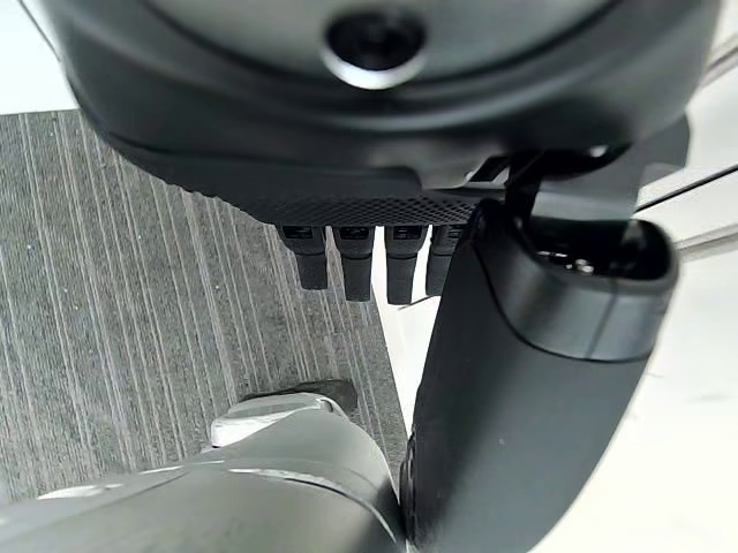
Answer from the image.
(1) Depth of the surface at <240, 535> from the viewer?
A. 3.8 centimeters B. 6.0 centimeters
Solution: B
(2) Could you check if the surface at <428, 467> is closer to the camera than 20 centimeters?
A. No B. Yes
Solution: B
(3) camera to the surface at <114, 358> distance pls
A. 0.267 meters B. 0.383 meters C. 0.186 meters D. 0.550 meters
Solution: D
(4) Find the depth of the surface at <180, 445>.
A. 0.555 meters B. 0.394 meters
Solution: A
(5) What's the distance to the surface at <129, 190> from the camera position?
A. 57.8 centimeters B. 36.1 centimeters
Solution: A
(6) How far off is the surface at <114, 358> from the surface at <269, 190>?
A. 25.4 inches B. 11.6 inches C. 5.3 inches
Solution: A
